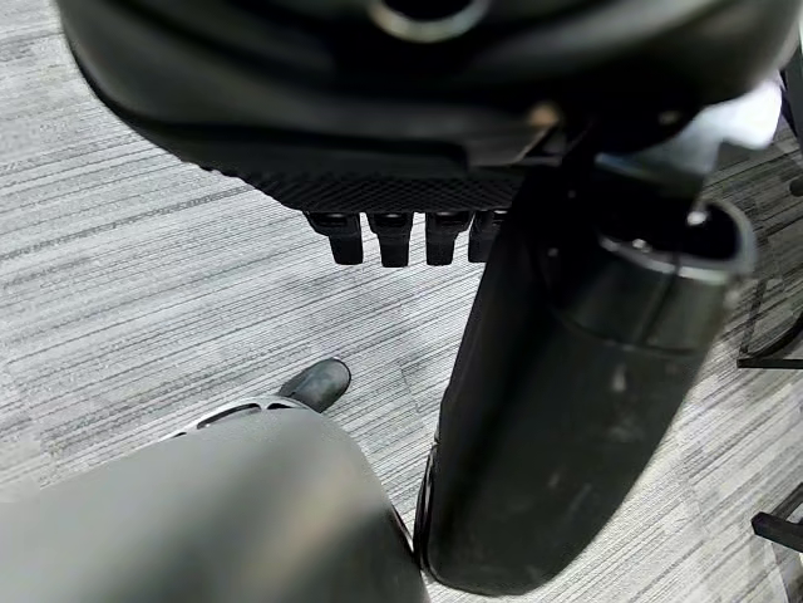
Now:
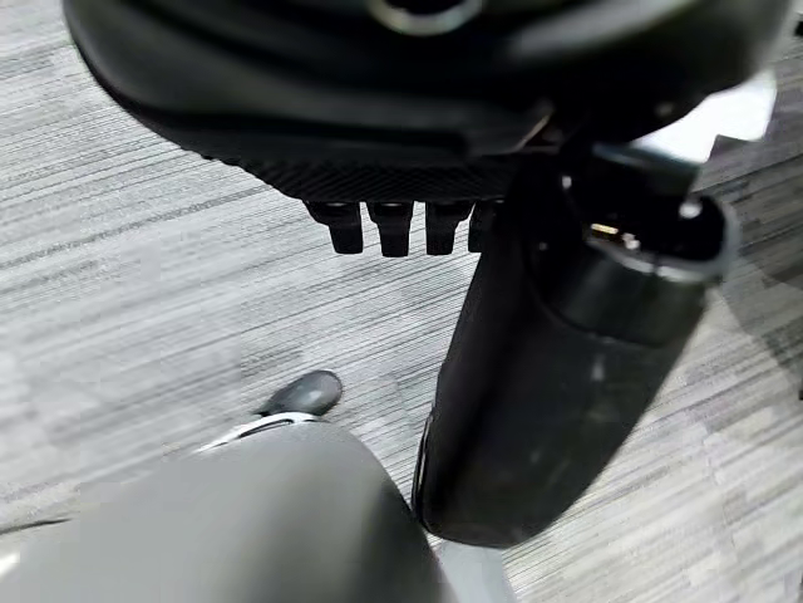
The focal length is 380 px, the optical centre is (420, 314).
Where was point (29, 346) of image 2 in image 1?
[19, 348]
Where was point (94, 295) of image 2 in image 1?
[89, 293]
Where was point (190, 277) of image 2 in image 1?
[190, 271]
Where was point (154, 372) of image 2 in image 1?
[157, 370]
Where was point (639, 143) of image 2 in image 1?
moved
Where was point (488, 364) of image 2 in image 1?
on the gripper
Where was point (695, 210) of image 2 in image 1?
on the gripper
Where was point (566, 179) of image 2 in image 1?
on the gripper
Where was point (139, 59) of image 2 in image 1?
on the gripper
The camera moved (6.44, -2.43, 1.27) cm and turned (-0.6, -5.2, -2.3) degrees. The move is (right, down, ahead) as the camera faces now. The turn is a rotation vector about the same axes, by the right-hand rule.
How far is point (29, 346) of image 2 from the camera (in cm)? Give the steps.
Match in image 1: (19, 348)
Lens distortion: small
With the camera's turn undone = (19, 348) rotated by (0.6, 5.2, 2.3) degrees = (85, 327)
Parallax in x = 85 - 29 = 56 px
Pixels from centre = 85 - 420 = -335 px
Depth = (focal length * move right - pixels from centre * move ahead) / parallax = (380 * 6.44 - (-335) * 1.27) / 56 = (2447.2 - (-425.45)) / 56 = 2872.65 / 56 = 51.3 cm
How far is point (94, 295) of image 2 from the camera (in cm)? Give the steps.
Match in image 1: (89, 293)
Lens distortion: small
With the camera's turn undone = (89, 293) rotated by (0.6, 5.2, 2.3) degrees = (146, 279)
Parallax in x = 146 - 94 = 52 px
Pixels from centre = 146 - 420 = -274 px
Depth = (focal length * move right - pixels from centre * move ahead) / parallax = (380 * 6.44 - (-274) * 1.27) / 52 = (2447.2 - (-347.98)) / 52 = 2795.18 / 52 = 53.8 cm
